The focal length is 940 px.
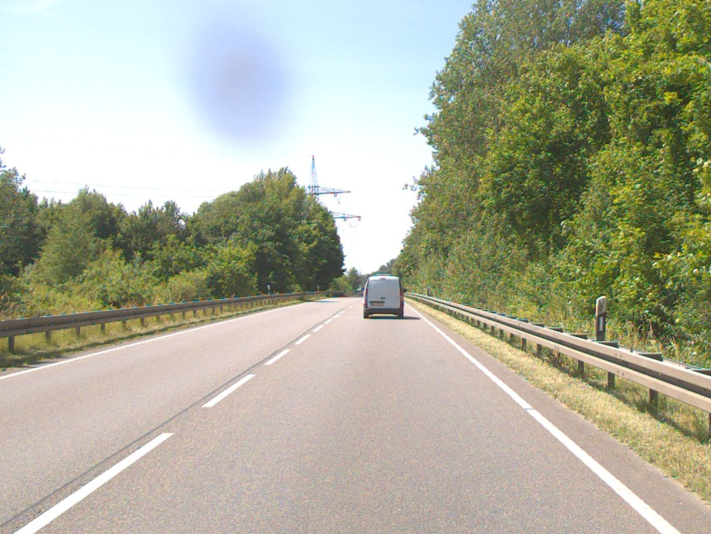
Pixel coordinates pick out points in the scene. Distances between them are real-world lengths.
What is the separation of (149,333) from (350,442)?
18.9 meters

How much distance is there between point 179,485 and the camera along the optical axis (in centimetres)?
721

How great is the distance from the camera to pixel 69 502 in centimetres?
666

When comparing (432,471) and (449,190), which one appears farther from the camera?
(449,190)

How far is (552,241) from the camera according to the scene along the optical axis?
38.8 metres

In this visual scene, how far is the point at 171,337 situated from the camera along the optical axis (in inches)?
1025

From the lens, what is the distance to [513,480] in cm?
736

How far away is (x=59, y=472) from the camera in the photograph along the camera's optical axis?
303 inches

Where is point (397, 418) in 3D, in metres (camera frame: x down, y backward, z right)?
(1.63, -10.64, 0.47)

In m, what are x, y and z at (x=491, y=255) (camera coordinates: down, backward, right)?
(-0.56, -49.89, 7.25)

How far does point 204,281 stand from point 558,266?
26636 mm

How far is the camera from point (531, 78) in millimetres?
43205

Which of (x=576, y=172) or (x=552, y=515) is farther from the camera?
(x=576, y=172)

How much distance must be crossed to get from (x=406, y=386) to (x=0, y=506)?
801 centimetres

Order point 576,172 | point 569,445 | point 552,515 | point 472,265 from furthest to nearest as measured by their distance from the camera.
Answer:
point 472,265, point 576,172, point 569,445, point 552,515

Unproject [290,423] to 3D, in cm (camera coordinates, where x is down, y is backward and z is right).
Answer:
(164, -1041, -71)

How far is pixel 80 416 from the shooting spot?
35.8 ft

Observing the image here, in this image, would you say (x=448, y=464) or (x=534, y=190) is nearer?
(x=448, y=464)

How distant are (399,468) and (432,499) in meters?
1.12

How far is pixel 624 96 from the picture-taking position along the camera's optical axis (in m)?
29.8

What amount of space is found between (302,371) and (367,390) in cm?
310

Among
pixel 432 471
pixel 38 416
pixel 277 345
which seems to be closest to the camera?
pixel 432 471

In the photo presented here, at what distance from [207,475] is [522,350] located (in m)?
12.6
